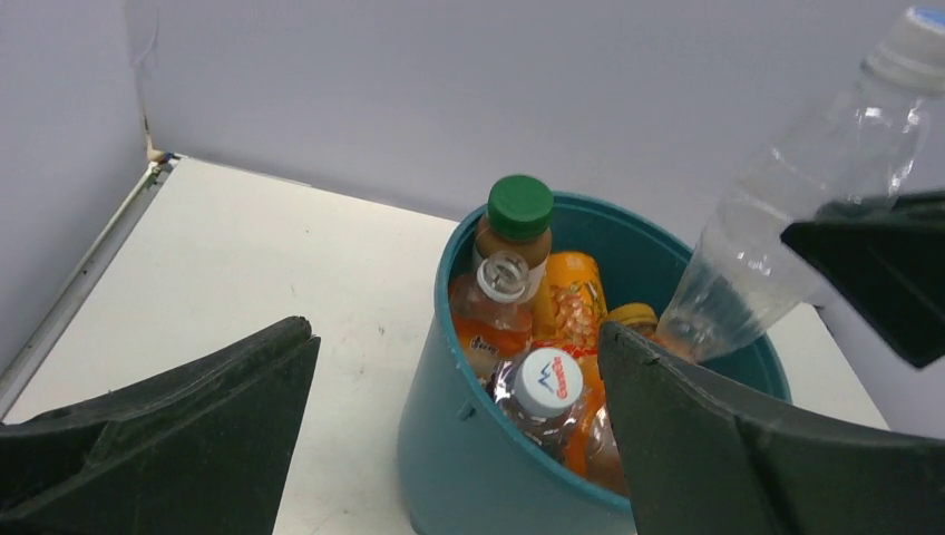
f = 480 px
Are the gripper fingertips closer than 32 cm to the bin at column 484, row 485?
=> yes
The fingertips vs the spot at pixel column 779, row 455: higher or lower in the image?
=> higher
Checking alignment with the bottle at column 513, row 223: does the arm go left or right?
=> right
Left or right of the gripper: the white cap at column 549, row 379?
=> right
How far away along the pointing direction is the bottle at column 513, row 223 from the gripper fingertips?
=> 4.7 in
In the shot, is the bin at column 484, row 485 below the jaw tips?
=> yes
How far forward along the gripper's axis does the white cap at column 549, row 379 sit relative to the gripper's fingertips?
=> 1.0 in
